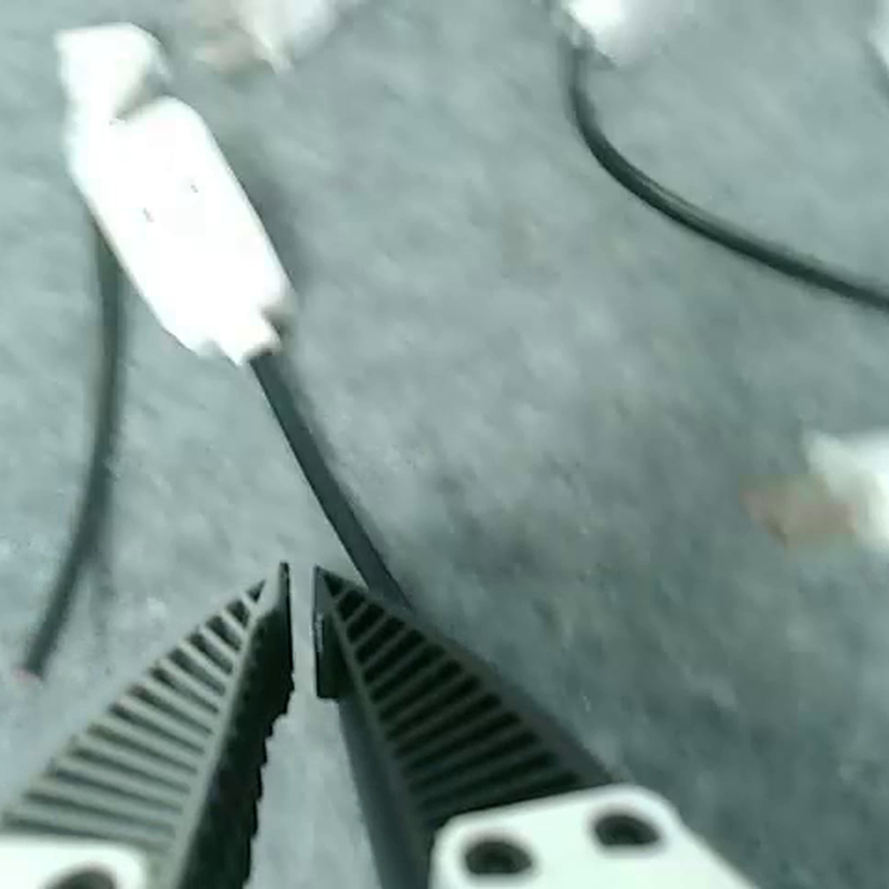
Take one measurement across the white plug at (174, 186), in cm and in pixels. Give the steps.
True size ~ 3.1 cm
Edge pixels: (100, 228), (223, 159)
Apparent size = sqrt((223 - 100)**2 + (228 - 159)**2) = 141 px
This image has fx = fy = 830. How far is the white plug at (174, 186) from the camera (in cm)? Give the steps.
Distance = focal length * true size / apparent size = 830 * 3.1 / 141 = 18.2 cm
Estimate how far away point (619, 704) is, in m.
0.154
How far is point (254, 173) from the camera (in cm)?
21.3
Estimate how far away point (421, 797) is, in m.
0.083
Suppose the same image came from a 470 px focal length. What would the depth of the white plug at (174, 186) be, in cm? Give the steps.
Distance = focal length * true size / apparent size = 470 * 3.1 / 141 = 10.3 cm
